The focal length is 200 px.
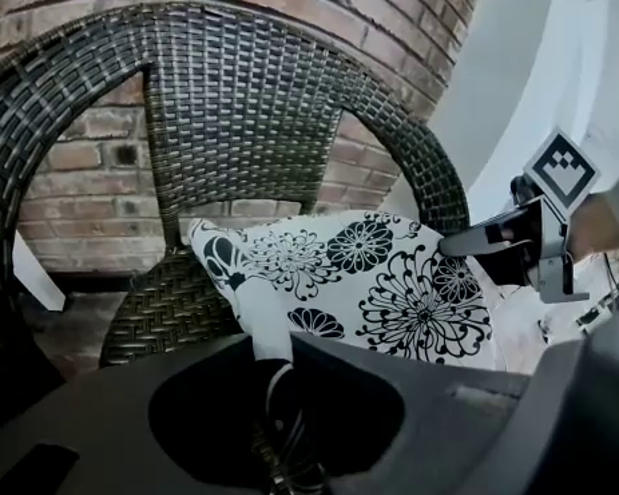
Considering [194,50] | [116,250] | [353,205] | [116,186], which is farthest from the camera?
[353,205]

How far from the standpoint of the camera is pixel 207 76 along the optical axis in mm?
163

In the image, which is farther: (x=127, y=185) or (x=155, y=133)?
(x=127, y=185)

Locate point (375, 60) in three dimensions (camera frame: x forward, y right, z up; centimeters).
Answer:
(30.5, 14.6, 36.2)

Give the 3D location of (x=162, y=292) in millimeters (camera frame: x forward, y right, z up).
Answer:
(194, -168, -56)

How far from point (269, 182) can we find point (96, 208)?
1.211 feet

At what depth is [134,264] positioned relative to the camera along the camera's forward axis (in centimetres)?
41.5

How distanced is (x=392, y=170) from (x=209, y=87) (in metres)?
0.540

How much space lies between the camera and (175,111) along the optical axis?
0.158 meters

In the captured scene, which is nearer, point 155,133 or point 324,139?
point 155,133

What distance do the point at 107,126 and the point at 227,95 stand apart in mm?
223

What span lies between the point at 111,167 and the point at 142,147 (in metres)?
0.075

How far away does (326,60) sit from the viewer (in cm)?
23.0

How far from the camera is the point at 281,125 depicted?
253 millimetres

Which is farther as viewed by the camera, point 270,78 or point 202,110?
point 270,78

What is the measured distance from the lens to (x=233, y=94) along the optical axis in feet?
0.636

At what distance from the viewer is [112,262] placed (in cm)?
38.0

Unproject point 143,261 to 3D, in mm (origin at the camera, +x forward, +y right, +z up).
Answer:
(424, -432, -46)

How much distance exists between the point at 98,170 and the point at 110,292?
41.5cm

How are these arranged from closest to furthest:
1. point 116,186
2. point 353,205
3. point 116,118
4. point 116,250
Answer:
point 116,118, point 116,186, point 116,250, point 353,205

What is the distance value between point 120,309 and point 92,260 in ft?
1.299

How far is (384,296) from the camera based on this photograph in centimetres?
22.8

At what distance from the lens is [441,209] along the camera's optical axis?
300 millimetres
